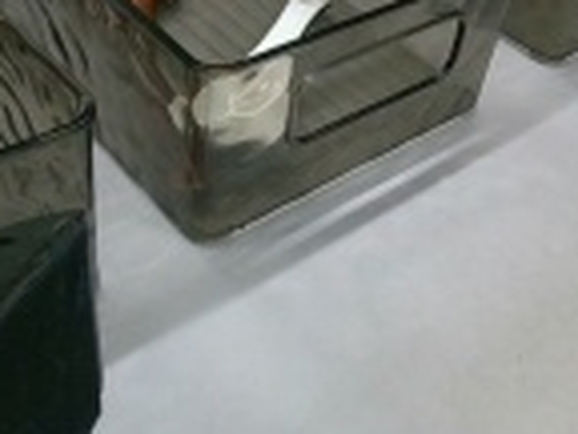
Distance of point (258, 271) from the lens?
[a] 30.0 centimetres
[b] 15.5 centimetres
[a] 30.0 centimetres
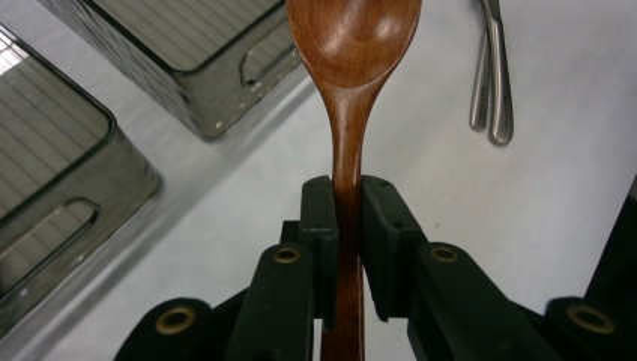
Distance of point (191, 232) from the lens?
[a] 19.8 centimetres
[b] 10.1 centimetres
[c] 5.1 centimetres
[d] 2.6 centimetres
[a] 19.8 centimetres
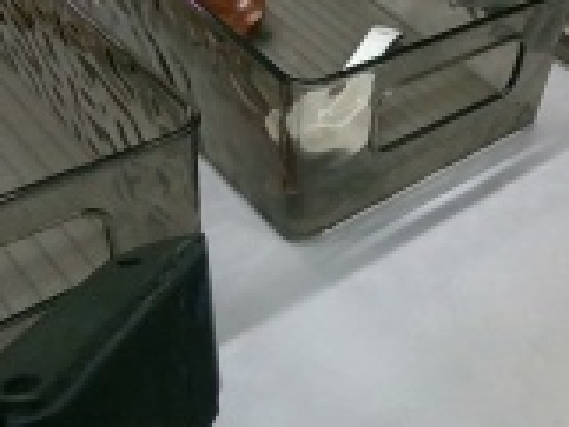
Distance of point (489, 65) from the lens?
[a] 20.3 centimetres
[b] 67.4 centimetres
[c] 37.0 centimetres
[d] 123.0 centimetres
[c] 37.0 centimetres
